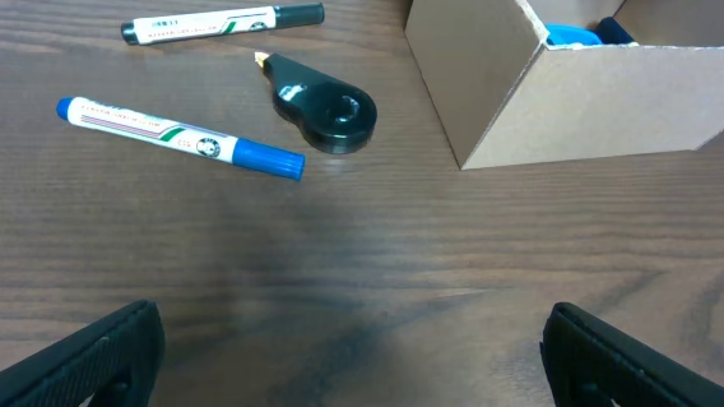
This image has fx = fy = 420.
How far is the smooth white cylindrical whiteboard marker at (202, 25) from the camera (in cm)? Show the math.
Physical size ≈ 14.0 cm
Endpoints: (121, 33), (324, 14)
Apparent size = √((324 − 121)² + (33 − 14)²) = 204 px
Distance from the camera = focal length × physical size ÷ apparent size = 420 × 14.0 ÷ 204 = 28.8 cm
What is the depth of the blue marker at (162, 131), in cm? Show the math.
Physical size ≈ 13.9 cm
Endpoints: (57, 105), (302, 167)
Apparent size = √((302 − 57)² + (167 − 105)²) = 253 px
Distance from the camera = focal length × physical size ÷ apparent size = 420 × 13.9 ÷ 253 = 23.1 cm
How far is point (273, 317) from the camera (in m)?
0.196
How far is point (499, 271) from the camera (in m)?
0.226
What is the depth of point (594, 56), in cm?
18.5
